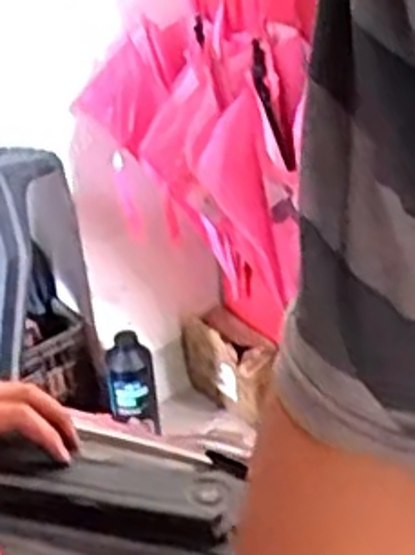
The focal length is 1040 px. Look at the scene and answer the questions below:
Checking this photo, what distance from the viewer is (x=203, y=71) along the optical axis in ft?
5.351

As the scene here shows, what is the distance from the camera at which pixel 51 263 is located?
211.5 centimetres

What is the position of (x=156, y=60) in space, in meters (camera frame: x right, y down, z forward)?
(-0.087, -0.374, 1.833)

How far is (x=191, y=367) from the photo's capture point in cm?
222.9

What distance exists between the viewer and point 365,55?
11.18 inches

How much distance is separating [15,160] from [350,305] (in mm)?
1696

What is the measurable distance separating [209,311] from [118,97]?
1.868 ft

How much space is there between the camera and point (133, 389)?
6.647ft

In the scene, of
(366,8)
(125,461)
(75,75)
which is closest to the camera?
(366,8)

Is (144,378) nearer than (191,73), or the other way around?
(191,73)

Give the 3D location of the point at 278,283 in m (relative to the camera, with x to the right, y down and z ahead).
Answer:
(0.121, 0.011, 1.774)

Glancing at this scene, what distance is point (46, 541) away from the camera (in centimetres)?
68.3

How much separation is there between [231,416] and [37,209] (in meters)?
0.615

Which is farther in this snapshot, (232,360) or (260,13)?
(232,360)

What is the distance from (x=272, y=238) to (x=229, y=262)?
14.39 inches

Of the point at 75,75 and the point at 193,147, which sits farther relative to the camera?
the point at 75,75

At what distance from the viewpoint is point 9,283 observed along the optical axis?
1.951 meters

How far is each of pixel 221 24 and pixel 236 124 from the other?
297 mm

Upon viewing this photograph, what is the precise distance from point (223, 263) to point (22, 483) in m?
1.348

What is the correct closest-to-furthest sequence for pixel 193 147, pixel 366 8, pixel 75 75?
pixel 366 8 → pixel 193 147 → pixel 75 75

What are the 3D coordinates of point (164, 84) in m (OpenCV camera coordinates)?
(-0.077, -0.344, 1.889)

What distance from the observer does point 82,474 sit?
2.397ft

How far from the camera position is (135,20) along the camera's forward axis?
6.161ft
